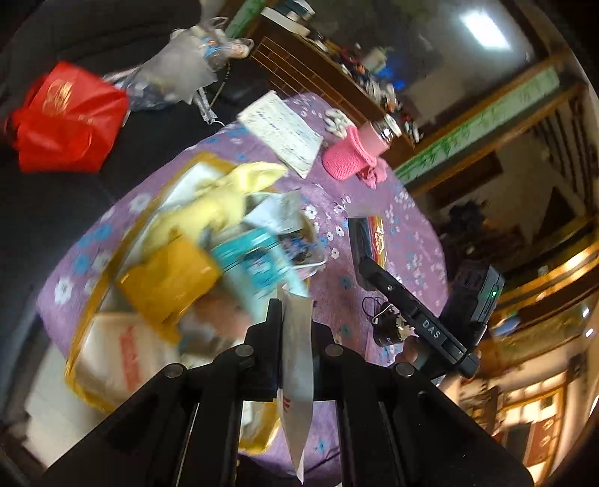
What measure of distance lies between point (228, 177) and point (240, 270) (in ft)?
0.429

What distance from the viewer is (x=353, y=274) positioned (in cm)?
41.1

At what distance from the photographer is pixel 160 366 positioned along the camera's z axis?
147 mm

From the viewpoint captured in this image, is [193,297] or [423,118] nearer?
[193,297]

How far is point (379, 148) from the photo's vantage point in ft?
1.411

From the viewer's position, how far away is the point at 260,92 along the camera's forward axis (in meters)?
1.017

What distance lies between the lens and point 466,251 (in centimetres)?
279.8

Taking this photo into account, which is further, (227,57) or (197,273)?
(227,57)

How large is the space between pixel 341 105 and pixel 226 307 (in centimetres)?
128.3

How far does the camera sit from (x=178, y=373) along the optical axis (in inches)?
2.50

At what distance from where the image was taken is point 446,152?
3.904 feet

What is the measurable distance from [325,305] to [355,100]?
3.865 ft

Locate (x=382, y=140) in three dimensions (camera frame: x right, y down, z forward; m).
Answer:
(0.194, -0.216, 0.412)

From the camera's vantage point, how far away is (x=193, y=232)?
0.190 meters

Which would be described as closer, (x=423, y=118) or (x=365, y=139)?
(x=365, y=139)

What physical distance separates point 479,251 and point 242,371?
395.0 cm

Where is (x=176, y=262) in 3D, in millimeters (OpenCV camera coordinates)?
(-85, 13, 161)

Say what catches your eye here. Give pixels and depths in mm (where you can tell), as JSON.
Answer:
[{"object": "flat white packet", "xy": [297, 374], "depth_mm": 73}, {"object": "yellow-rimmed box", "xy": [87, 299]}, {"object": "orange-yellow sponge", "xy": [168, 281], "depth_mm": 153}, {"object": "white booklet", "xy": [284, 131], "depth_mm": 446}, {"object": "bottle", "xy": [347, 149], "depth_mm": 450}, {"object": "red bag", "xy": [67, 120]}]
